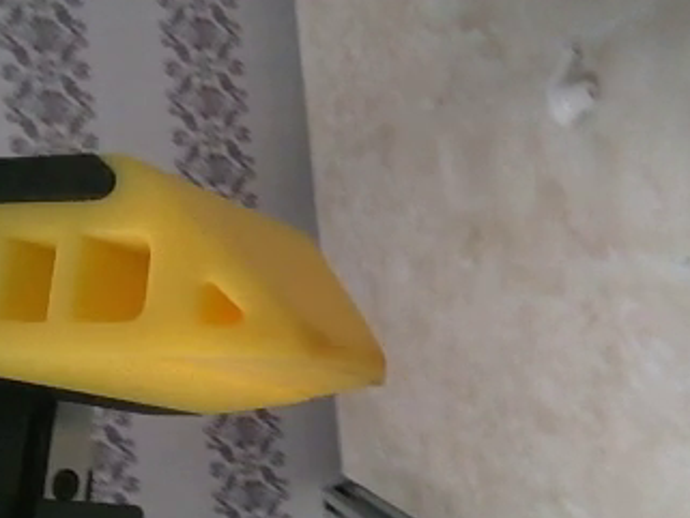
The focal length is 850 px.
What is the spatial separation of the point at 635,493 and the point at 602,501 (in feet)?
0.08

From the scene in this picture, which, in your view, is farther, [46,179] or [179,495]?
[179,495]

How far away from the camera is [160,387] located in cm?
10.4

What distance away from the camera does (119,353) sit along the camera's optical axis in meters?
0.09

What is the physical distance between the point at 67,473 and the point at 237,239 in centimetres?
7.6

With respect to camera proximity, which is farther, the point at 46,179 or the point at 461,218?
the point at 461,218

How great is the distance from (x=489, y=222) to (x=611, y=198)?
0.346 feet

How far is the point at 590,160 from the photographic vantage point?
367 millimetres

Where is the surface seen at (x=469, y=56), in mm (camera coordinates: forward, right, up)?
(459, 67, 107)

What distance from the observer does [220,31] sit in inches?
30.51

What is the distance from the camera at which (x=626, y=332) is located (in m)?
0.35

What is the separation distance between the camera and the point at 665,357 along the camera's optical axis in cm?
33.2

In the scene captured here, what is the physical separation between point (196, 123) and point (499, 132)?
0.39 m

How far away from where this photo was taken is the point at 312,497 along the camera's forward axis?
2.587 feet

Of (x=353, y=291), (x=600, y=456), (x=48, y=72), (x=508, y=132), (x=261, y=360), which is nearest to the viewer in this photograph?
(x=261, y=360)

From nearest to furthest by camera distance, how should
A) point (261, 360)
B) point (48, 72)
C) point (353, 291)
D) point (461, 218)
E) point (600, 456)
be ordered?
point (261, 360) → point (600, 456) → point (461, 218) → point (353, 291) → point (48, 72)

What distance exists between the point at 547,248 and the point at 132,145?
451 millimetres

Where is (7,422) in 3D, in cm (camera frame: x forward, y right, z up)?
(14.0, -5.6, -2.7)

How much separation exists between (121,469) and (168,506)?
2.13 inches

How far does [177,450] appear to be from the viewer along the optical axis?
74.5 cm

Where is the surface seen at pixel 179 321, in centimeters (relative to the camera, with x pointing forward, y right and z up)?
(9.3, -1.8, -0.7)

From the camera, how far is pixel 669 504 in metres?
0.34

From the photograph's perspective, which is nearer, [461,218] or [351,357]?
[351,357]
